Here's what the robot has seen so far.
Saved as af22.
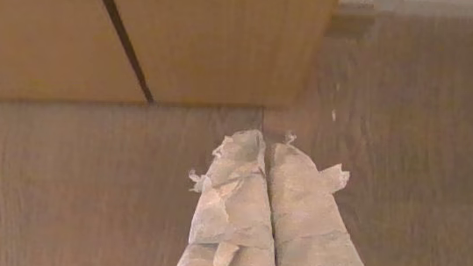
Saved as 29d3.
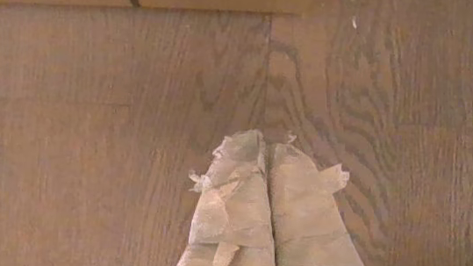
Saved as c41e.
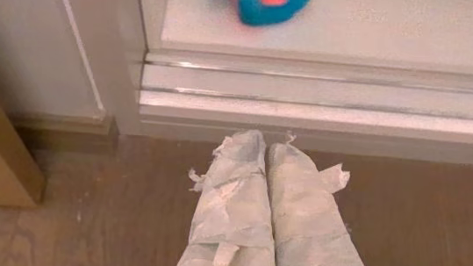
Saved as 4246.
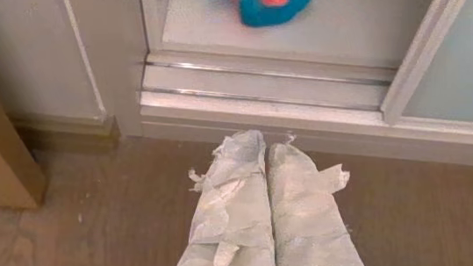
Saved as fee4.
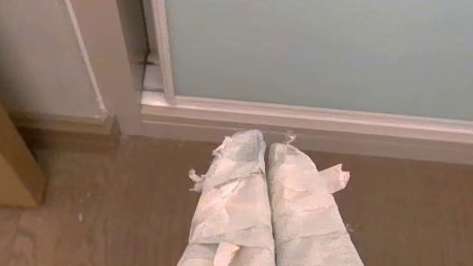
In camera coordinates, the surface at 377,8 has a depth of 60 cm.
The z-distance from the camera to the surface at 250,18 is 62 cm.
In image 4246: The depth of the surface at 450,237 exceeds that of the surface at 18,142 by 12 cm.
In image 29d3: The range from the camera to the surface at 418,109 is 59 cm.
